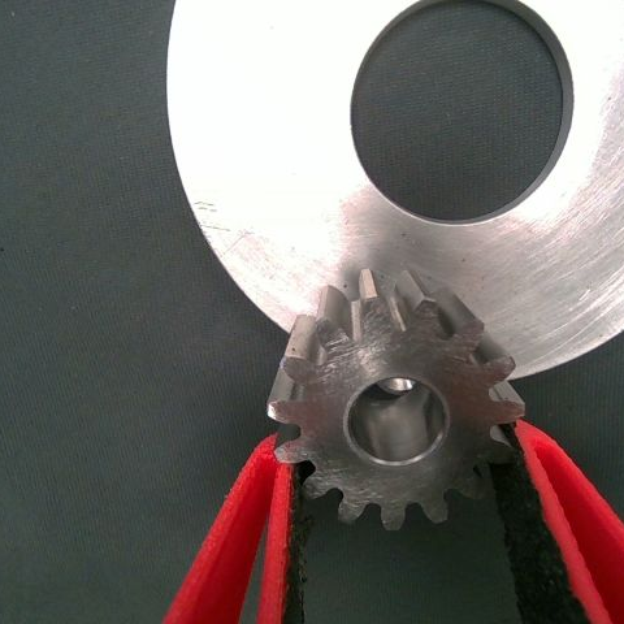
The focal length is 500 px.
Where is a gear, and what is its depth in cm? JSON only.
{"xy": [393, 412], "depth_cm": 9.1}
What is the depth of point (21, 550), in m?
0.168
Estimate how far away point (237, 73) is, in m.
0.114
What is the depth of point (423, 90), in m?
0.119
